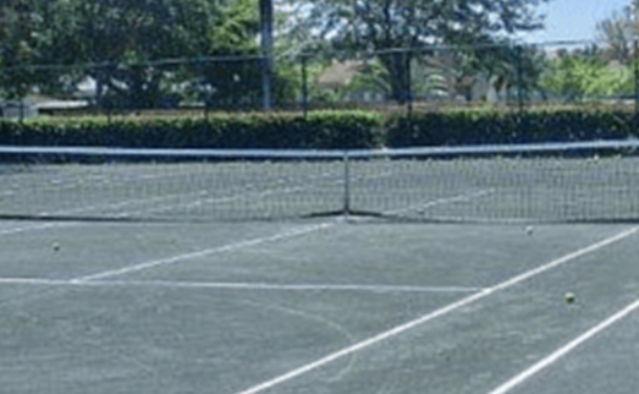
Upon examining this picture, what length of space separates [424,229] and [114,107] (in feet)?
118

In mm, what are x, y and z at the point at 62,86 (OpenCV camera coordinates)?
(-10985, -4730, 67149)

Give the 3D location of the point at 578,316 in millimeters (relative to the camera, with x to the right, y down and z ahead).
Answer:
(2222, 1021, 13039)

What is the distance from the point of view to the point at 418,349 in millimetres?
11696

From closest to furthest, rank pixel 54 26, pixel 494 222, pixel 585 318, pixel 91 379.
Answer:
pixel 91 379
pixel 585 318
pixel 494 222
pixel 54 26

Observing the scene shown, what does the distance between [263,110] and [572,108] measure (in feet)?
36.9

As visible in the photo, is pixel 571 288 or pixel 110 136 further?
pixel 110 136

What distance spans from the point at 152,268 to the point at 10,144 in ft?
104

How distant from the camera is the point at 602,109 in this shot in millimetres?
42054

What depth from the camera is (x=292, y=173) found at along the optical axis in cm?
3588

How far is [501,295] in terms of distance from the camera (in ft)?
47.6

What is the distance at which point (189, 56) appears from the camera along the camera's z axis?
6839 cm

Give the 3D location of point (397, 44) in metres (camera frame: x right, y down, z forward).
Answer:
(3.73, -7.24, 73.27)

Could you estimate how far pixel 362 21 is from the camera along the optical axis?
244 ft

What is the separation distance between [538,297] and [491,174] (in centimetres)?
1954

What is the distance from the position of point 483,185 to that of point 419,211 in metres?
5.85

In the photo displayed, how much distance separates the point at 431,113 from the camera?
4483 centimetres

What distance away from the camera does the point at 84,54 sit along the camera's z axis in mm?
68473

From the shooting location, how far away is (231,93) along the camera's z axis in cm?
5263

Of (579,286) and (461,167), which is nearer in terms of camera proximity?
(579,286)

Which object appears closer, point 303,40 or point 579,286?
point 579,286

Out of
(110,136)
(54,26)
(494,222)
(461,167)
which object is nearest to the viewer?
(494,222)

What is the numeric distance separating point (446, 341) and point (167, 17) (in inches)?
2259
